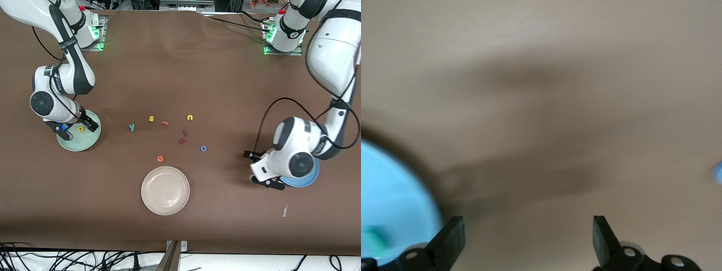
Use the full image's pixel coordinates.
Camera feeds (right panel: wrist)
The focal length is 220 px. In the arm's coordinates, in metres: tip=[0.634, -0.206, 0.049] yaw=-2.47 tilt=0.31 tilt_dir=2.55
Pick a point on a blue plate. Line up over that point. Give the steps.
Blue plate: pixel (389, 191)
Going straight down, the gripper lands at: (526, 179)
Error right in the picture ≈ -0.126 m
Error up in the picture ≈ 0.003 m
Picture right, in the arm's axes = (cos(yaw), sin(yaw)) = (cos(-2.47), sin(-2.47)) = (-0.783, -0.622)
Picture up, in the arm's axes = (-sin(yaw), cos(yaw)) = (0.622, -0.783)
Move = error right × picture right + error up × picture up = -0.126 × (-0.783, -0.622) + 0.003 × (0.622, -0.783) = (0.101, 0.076) m
Target = tip + move = (0.634, -0.206) + (0.101, 0.076) = (0.735, -0.130) m
Length of the move = √(0.101² + 0.076²) = 0.126 m
Lined up to begin with (within 0.02 m)? 0.126 ≥ 0.02, so no
